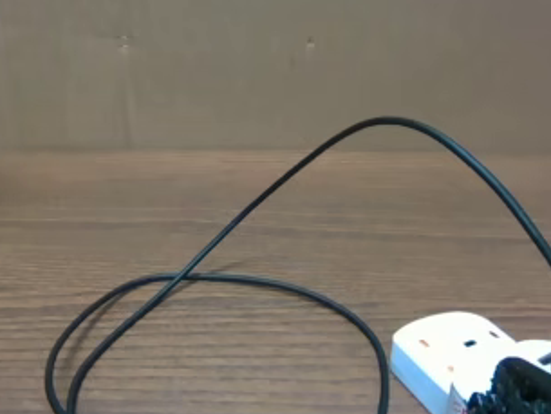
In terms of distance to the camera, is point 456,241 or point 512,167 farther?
point 512,167

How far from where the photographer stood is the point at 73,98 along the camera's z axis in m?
0.616

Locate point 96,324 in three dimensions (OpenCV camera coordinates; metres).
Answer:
(-0.120, 0.078, 0.385)

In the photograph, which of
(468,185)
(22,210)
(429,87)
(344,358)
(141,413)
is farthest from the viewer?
(429,87)

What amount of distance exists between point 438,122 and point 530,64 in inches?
3.90

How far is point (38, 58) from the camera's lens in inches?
23.46

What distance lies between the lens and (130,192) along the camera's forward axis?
550 millimetres

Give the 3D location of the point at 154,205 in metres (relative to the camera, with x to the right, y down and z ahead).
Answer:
(-0.111, -0.002, 0.525)

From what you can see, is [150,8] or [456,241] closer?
[456,241]

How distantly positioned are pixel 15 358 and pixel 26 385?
2.6 centimetres

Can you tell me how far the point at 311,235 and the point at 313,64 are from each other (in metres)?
0.199

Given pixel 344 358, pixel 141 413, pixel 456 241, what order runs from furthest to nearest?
pixel 456 241
pixel 344 358
pixel 141 413

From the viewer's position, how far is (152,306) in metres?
0.401

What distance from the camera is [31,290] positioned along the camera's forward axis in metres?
0.415

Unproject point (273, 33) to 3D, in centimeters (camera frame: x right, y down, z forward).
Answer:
(-0.3, -17.3, 57.9)

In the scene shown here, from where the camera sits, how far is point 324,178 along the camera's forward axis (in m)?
0.573

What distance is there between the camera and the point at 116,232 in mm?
487

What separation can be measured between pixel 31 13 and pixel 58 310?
13.45 inches

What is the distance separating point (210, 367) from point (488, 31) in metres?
0.419

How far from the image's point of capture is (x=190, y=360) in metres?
0.358

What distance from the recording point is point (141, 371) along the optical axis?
0.349 metres

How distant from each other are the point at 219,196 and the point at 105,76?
0.191 meters

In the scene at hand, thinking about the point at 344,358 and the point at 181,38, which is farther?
the point at 181,38
